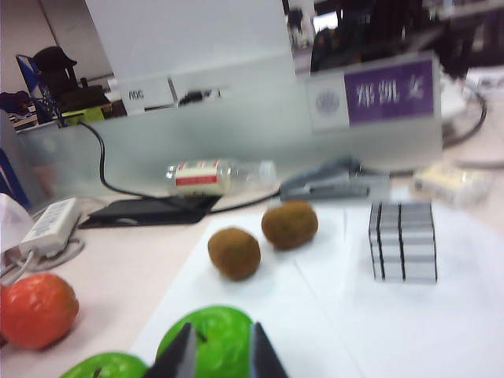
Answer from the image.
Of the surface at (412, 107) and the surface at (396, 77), the surface at (396, 77) is higher.
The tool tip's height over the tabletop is 186 mm.
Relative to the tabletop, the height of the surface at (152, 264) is 0 mm.
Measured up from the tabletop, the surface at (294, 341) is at 0 mm.
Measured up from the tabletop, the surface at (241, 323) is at 66 mm.
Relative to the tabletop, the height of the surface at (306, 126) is 92 mm.
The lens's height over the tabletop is 255 mm.
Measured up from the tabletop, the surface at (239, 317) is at 67 mm.
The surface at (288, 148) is 57 mm above the tabletop.
